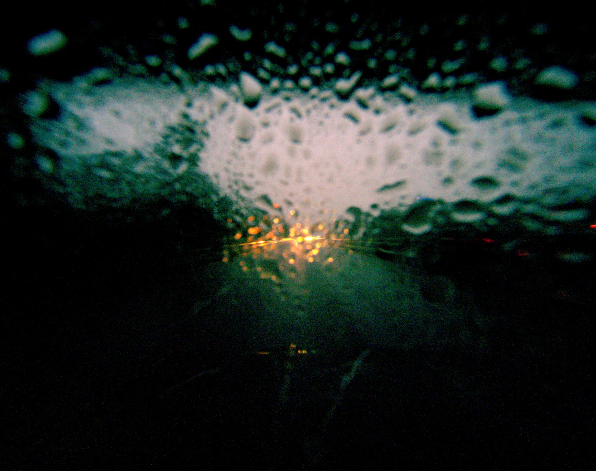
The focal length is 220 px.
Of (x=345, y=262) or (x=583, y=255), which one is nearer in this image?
(x=583, y=255)

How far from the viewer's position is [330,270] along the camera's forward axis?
10.4 meters

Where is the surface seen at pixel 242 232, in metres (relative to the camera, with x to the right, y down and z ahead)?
(-12.81, -0.73, 49.73)

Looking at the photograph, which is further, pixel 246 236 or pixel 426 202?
pixel 426 202

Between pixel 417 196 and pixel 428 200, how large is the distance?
9.53 metres

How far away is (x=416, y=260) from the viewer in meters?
12.7

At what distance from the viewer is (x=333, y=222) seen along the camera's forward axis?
372cm

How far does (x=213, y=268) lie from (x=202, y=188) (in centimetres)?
1690

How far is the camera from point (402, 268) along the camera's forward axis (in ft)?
34.6

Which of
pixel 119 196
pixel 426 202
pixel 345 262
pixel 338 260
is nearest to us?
pixel 345 262

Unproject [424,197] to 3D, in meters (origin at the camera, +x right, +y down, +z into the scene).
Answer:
(36.39, -10.76, 62.98)

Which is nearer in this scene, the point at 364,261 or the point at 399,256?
the point at 364,261

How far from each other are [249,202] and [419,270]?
4298 cm

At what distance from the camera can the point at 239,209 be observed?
52800 millimetres

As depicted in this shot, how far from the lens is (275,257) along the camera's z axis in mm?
18590

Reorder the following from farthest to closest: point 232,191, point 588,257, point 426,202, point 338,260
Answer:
point 426,202
point 232,191
point 338,260
point 588,257

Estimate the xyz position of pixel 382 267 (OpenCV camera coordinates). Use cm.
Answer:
(431, 165, 1113)

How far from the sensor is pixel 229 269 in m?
12.7

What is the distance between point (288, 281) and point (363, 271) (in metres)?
3.78

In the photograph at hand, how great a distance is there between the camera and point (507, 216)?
210 ft

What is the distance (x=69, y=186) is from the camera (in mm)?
43846

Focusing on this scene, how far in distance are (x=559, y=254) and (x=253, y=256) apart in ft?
60.4

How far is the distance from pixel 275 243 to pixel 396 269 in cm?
4887
